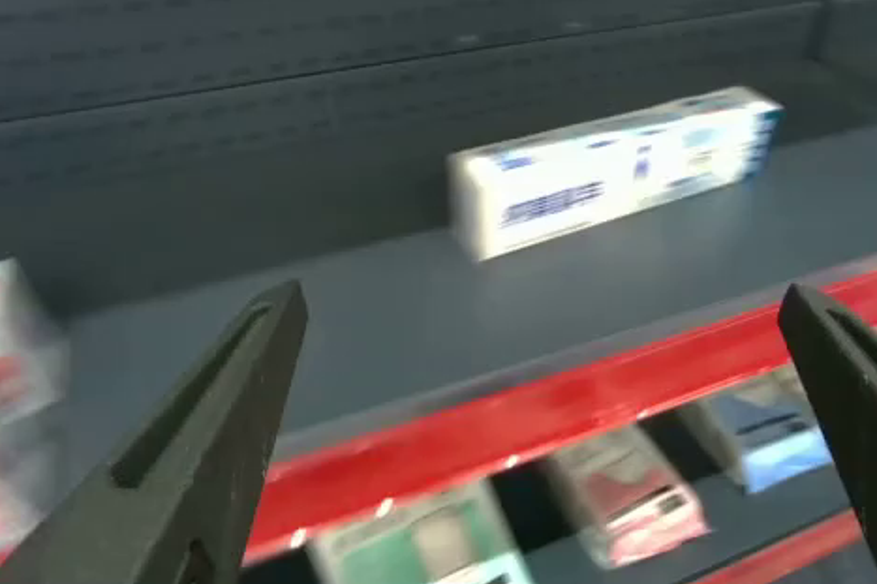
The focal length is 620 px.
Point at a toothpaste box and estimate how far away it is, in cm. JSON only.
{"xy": [545, 184], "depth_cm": 32.7}
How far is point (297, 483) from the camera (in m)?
0.26
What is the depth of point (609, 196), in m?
0.35
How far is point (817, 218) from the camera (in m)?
0.36
